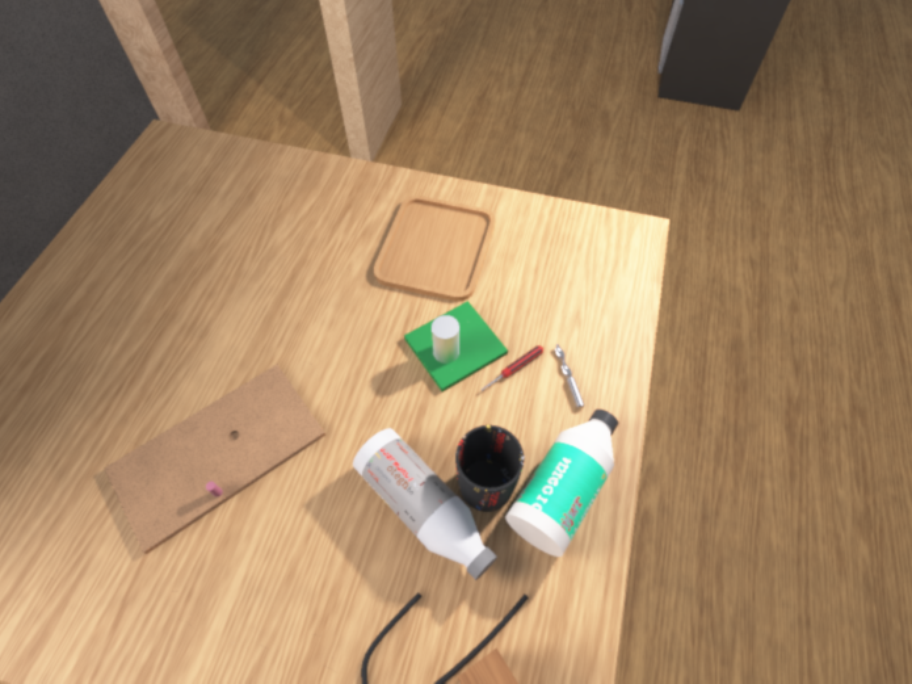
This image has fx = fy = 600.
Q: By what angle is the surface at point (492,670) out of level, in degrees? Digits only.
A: 0
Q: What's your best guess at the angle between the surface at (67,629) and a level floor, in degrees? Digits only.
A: 0
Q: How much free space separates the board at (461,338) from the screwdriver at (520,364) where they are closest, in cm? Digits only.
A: 1.5
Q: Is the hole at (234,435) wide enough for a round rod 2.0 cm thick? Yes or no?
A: No.
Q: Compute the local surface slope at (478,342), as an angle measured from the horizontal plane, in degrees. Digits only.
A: 0
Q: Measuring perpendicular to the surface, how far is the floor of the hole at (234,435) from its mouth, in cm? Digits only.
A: 0.6
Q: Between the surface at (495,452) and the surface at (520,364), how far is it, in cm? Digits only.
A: 12.4
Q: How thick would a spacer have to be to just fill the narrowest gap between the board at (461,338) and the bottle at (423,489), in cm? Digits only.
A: 8.2
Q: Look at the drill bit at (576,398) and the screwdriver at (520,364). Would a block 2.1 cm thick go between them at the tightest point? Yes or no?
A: No.
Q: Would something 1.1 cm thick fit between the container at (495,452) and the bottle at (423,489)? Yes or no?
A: No.
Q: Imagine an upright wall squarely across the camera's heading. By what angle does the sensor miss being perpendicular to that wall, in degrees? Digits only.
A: 31
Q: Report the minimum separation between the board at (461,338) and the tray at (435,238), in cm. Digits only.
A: 0.8
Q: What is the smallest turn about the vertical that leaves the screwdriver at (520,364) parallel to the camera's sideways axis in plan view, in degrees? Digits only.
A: 37
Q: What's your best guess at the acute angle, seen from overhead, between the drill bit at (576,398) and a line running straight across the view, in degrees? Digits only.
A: 77
